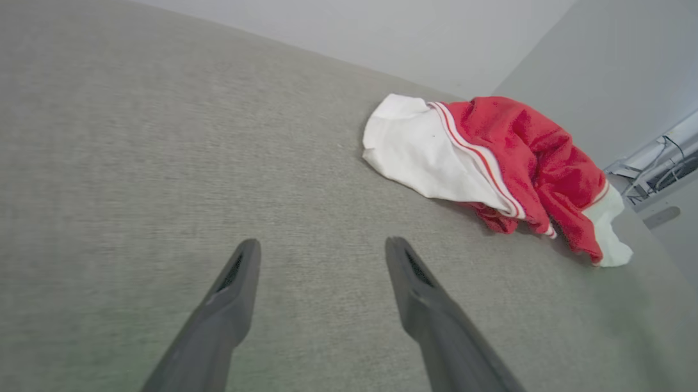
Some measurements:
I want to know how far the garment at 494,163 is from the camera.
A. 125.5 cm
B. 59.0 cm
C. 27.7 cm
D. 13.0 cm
C. 27.7 cm
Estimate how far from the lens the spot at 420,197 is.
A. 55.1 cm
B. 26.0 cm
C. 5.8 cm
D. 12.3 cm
B. 26.0 cm
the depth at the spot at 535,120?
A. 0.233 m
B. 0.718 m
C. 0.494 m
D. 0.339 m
D. 0.339 m
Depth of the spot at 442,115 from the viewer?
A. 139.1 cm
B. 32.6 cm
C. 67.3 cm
B. 32.6 cm
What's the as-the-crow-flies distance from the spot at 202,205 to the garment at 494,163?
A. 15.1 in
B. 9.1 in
B. 9.1 in
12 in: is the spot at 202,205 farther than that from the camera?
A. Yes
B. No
B. No
